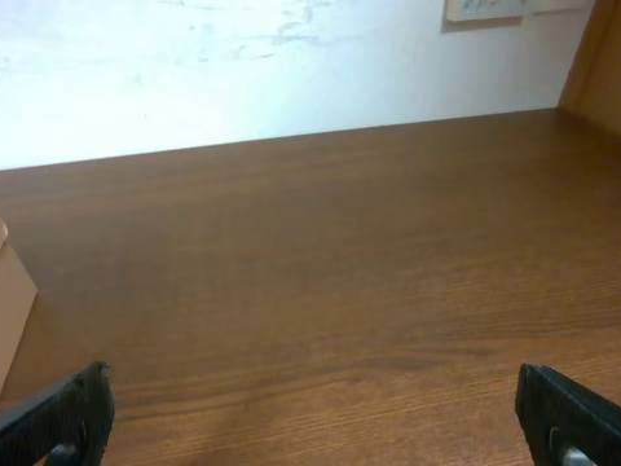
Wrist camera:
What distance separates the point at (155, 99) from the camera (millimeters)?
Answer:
roughly 554 millimeters
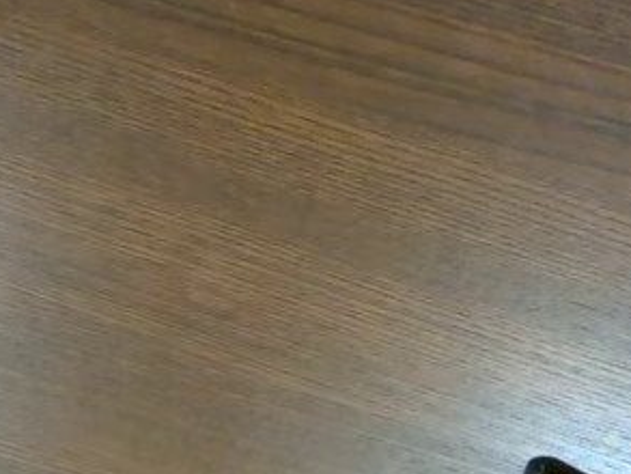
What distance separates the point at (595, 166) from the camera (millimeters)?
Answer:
roughly 231 millimeters
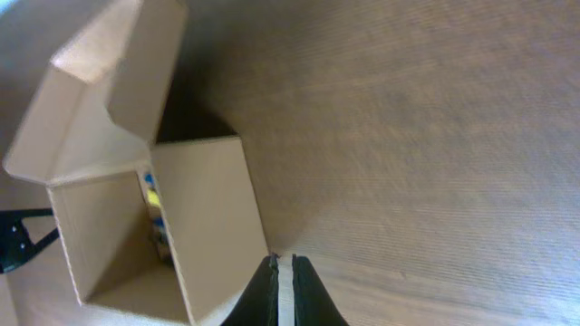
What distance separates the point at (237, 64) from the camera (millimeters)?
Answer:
roughly 281 millimeters
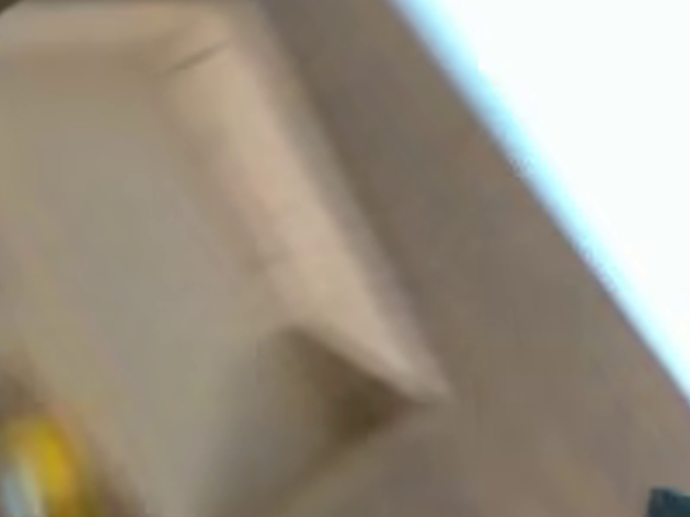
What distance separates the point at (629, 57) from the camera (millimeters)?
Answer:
roughly 533 millimeters
